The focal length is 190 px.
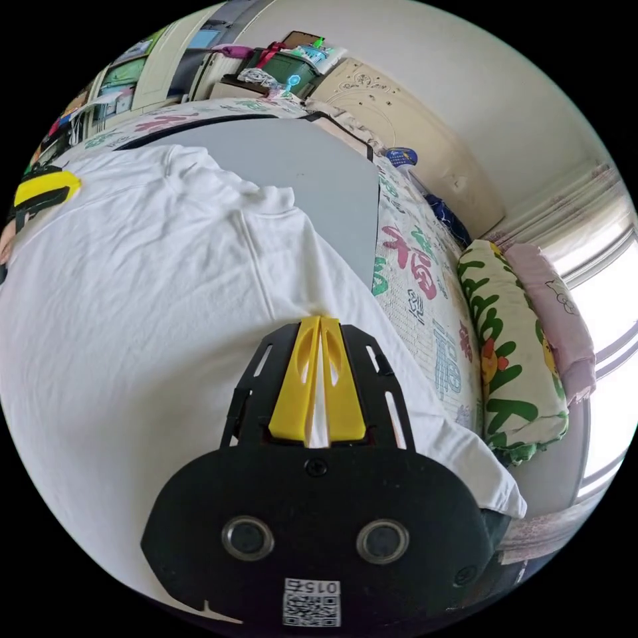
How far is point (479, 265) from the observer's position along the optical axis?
843 mm

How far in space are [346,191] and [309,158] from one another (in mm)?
172

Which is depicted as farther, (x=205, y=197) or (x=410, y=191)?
(x=410, y=191)

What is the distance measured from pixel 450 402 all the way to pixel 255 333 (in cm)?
51.8

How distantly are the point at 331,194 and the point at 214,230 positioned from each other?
0.344 metres

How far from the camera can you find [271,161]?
13.81 inches

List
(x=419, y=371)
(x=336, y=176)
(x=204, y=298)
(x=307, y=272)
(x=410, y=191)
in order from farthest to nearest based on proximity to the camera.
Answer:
(x=410, y=191) → (x=336, y=176) → (x=419, y=371) → (x=307, y=272) → (x=204, y=298)

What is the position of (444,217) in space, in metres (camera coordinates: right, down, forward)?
(1.201, -1.012, 1.365)

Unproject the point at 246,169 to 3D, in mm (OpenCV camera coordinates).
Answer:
(-142, -318, 293)

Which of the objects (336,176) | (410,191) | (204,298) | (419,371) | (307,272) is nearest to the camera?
(204,298)

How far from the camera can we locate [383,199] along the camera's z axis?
66.4 cm

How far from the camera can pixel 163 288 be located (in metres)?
0.151

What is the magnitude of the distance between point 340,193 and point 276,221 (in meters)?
0.311

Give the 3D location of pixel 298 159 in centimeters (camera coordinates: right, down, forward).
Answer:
(-5.3, -47.6, 41.6)

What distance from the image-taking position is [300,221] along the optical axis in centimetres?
27.5

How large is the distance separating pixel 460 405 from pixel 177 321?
683 millimetres

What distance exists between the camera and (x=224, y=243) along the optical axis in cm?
19.9

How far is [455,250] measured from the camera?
1.203 metres

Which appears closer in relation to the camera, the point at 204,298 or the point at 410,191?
the point at 204,298

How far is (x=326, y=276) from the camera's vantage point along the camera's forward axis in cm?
27.1

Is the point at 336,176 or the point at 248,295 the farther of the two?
the point at 336,176

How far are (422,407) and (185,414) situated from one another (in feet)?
1.261

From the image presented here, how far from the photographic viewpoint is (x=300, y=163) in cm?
40.9
